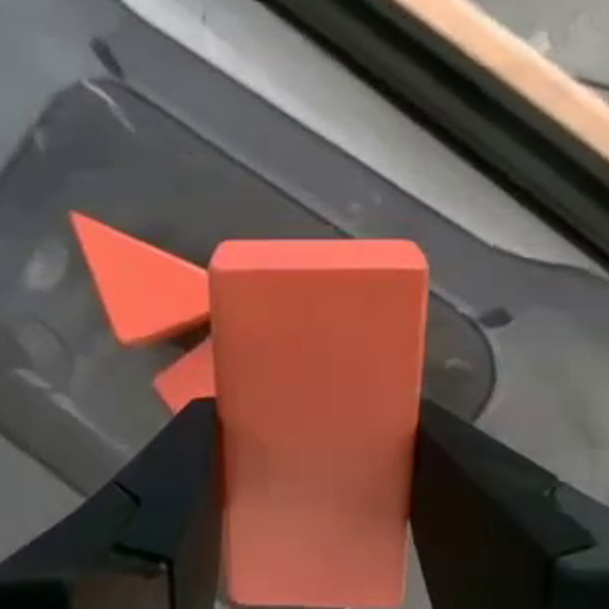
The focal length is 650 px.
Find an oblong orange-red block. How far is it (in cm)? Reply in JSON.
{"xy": [314, 370], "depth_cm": 8.9}
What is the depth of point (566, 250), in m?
0.207
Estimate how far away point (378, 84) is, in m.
0.215
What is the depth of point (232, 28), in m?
0.222
